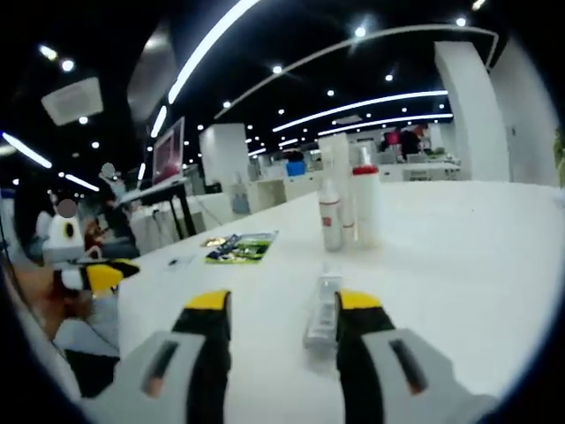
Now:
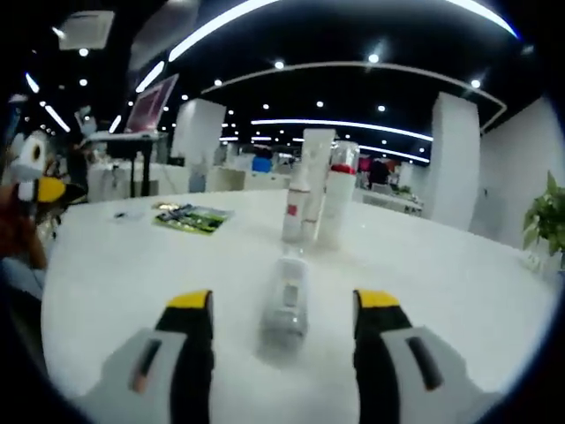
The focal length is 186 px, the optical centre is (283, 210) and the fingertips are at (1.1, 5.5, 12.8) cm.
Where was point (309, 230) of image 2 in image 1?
[348, 235]
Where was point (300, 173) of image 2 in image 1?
[326, 186]
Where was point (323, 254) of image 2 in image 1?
[365, 256]
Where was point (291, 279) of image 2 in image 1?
[328, 297]
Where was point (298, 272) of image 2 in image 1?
[334, 287]
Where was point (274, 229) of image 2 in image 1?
[317, 240]
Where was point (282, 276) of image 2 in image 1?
[319, 295]
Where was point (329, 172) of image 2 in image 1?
[352, 177]
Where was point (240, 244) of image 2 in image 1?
[287, 265]
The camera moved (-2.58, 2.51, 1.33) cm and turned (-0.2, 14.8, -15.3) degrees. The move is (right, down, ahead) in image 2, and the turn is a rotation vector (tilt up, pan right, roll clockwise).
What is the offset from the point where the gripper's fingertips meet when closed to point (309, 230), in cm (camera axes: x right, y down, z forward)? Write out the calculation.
Same point in image 1: (348, 235)
Lens distortion: too large to triangulate
Depth by eye: about 30.2 cm
Right of the camera = (x - centre x) * depth / focal length = (309 - 283) * 30.2 / 186 = 4.2 cm
Down from the camera = (y - centre y) * depth / focal length = (230 - 210) * 30.2 / 186 = 3.2 cm
From the fingertips = (right, down, depth) - fingertips = (4.2, 3.2, 30.2) - (1.1, 5.5, 12.8) = (3.1, -2.3, 17.4) cm
Would the fingertips close on that exact spot? no
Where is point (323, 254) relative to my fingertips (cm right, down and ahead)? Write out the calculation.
Same point in image 1: (365, 256)
Lens distortion: too large to triangulate
Depth by eye: about 26.8 cm
Right of the camera: about 6.0 cm
Down from the camera: about 6.6 cm
From the fingertips = (right, down, depth) - fingertips = (6.0, 6.6, 26.8) - (1.1, 5.5, 12.8) = (4.9, 1.1, 14.0) cm
Would the fingertips close on that exact spot? no
